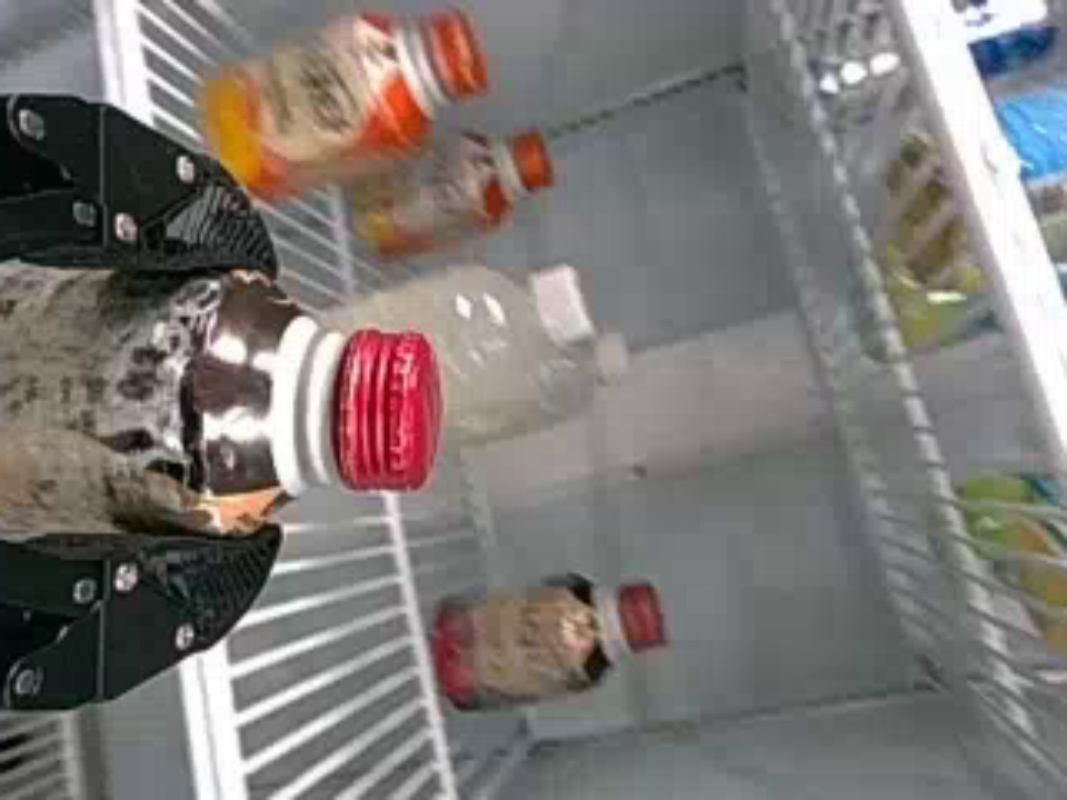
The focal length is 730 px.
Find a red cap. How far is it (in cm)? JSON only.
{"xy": [388, 375], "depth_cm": 16.5}
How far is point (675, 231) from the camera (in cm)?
57.9
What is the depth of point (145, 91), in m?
0.31
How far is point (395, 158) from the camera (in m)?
0.35
